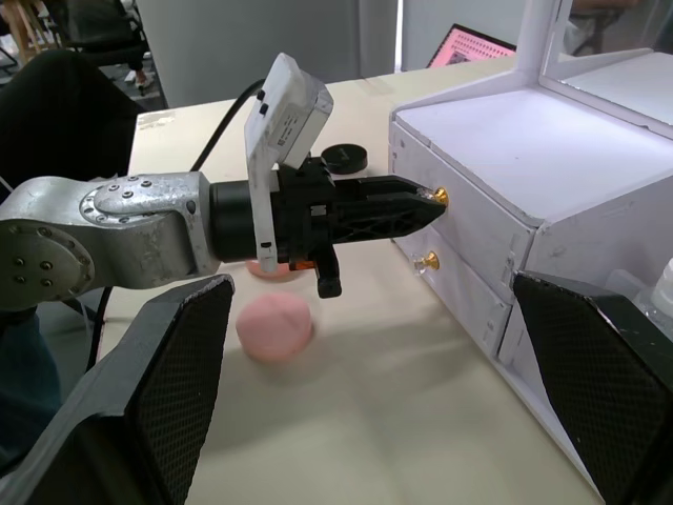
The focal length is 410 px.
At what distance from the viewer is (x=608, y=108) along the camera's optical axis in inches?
10.60

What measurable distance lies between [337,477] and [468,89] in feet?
0.926

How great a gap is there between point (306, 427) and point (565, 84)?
11.71 inches

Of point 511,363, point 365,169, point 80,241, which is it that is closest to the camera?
point 80,241

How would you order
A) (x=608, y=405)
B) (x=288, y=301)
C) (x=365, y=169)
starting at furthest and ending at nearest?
(x=365, y=169), (x=288, y=301), (x=608, y=405)

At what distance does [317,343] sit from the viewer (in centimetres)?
29.2

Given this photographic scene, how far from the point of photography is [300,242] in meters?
0.228

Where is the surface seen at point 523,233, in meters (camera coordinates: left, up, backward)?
(-0.091, 0.008, -0.200)

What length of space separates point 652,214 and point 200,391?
0.814 ft

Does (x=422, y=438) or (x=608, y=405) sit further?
(x=422, y=438)

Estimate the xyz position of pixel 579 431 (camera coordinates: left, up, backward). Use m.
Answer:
(-0.046, -0.035, -0.077)

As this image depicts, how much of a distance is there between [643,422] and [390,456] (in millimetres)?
190

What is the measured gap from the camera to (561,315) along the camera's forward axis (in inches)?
3.24

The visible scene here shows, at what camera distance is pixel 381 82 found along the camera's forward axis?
716 mm

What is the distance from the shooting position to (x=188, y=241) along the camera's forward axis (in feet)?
0.728

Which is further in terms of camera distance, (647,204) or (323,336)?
(323,336)

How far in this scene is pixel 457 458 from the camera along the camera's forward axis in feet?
0.740

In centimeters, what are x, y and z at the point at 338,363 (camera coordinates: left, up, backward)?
(-0.1, -7.8, -27.8)

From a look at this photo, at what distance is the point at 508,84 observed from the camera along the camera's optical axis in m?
0.322

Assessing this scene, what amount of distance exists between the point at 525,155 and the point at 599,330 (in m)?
0.194

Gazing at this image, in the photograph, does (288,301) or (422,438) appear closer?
(422,438)

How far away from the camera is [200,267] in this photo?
0.229 metres

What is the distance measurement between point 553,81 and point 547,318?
0.287 meters
